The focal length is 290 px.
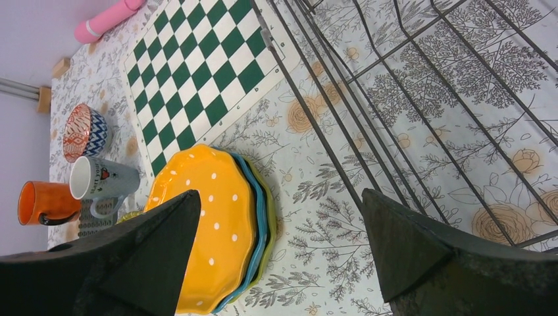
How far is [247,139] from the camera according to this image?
384mm

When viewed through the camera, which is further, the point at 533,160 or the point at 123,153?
the point at 123,153

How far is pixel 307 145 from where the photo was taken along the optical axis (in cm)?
33.3

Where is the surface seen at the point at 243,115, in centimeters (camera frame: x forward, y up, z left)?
(39.3, 6.3, 5.2)

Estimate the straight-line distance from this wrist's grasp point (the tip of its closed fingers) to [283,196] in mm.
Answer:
194

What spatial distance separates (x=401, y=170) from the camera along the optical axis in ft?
0.898

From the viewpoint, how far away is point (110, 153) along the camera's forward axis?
57.6 cm

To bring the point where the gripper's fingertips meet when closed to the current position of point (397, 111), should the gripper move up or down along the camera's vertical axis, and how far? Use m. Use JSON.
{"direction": "up", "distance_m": 0.068}

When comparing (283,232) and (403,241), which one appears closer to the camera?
(403,241)

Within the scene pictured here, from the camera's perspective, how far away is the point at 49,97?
0.842 m

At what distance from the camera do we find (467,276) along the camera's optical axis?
0.210 feet

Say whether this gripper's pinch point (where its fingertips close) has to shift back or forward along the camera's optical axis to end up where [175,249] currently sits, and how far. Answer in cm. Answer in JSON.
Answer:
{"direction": "back", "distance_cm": 3.3}

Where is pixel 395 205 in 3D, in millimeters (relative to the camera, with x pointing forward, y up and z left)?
(114, -18, -46)

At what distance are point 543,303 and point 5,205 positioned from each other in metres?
1.001

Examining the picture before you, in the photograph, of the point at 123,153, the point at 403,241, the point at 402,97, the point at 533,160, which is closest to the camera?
the point at 403,241

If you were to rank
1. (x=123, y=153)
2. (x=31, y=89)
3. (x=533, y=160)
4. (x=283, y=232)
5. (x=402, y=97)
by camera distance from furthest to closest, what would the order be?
(x=31, y=89) > (x=123, y=153) > (x=283, y=232) > (x=402, y=97) > (x=533, y=160)

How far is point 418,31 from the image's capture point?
0.926ft

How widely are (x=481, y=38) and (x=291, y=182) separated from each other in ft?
0.760

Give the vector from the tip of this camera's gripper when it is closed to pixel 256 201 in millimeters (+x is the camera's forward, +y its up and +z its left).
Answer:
(157, -24, 26)

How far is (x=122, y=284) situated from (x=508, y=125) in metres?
0.286

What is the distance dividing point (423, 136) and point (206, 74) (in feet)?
1.083

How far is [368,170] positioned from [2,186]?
91.3 centimetres

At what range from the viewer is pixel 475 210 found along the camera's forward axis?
0.778ft

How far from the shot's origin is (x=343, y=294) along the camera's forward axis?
288 mm

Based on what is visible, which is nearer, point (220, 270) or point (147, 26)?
point (220, 270)

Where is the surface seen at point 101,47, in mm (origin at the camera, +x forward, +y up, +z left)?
(673, 272, 433)
